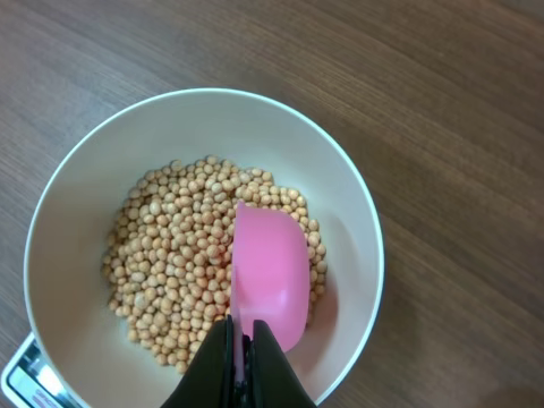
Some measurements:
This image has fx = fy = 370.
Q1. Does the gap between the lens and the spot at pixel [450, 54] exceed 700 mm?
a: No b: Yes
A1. a

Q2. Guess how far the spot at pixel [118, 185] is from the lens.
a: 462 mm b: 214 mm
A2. b

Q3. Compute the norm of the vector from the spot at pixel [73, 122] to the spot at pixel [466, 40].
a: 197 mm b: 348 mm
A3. b

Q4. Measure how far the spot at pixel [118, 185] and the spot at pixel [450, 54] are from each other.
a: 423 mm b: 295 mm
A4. b

